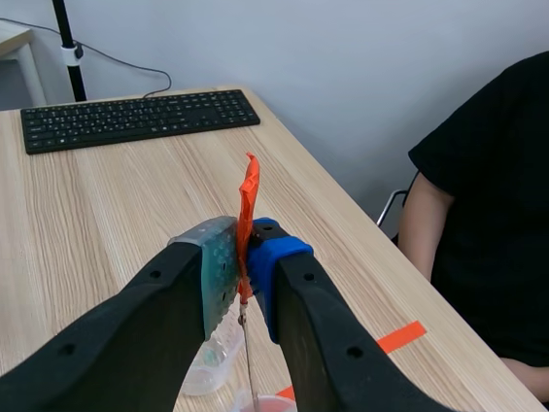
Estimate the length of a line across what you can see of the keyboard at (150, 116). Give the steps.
Real size ≈ 42.1 cm
Endpoints: (23, 132), (251, 105)
Size in pixels = √((251 − 23)² + (132 − 105)²) = 230 px
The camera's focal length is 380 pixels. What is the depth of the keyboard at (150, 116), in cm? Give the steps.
Depth = focal length × real size / size in pixels = 380 × 42.1 / 230 = 69.6 cm
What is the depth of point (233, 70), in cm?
86.5
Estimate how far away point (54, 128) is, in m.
0.651
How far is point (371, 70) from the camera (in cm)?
80.7
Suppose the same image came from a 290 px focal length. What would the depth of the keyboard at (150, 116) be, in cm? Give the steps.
Depth = focal length × real size / size in pixels = 290 × 42.1 / 230 = 53.1 cm
